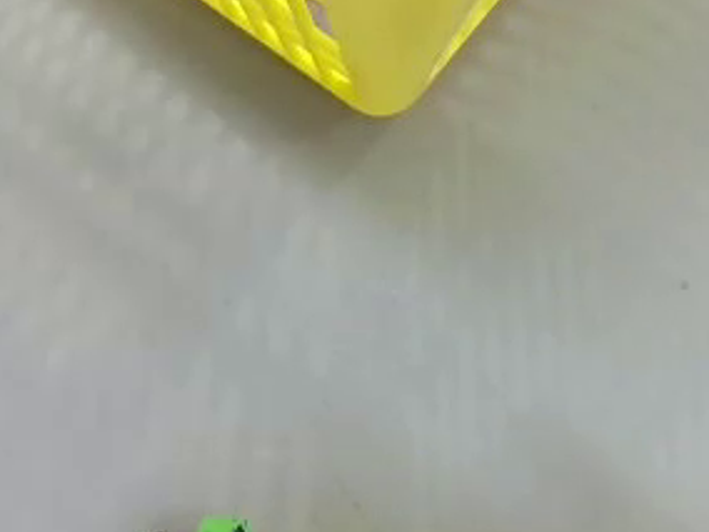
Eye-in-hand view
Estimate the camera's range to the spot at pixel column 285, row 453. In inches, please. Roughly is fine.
10 inches
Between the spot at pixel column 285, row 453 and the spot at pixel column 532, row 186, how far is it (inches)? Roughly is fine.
4 inches
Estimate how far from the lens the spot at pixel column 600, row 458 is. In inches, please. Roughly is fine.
10 inches
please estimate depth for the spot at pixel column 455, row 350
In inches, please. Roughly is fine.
10 inches
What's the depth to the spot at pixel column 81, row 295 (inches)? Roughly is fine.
10 inches
